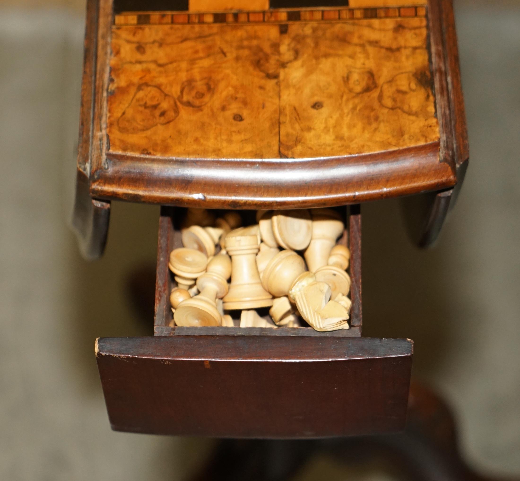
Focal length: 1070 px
Distance from the surface at (290, 279) to the pile of chess pieces at (262, 271)? No need to be exact. Spell it out. Answer: twenty-eight millimetres
Estimate depth: the turned wooden rook at (245, 271). No need to be exact. Spell it out. Answer: six hundred thirty-five millimetres
how far between the white chess pawn at (206, 296) and the open wooden drawer at (254, 372)
No need to be exact. Spell it out. Answer: seventy-five millimetres
Please tell me the depth of the open wooden drawer at (254, 372) as seen from the camera. No need to be exact. Spell it out. Answer: five hundred sixty-six millimetres
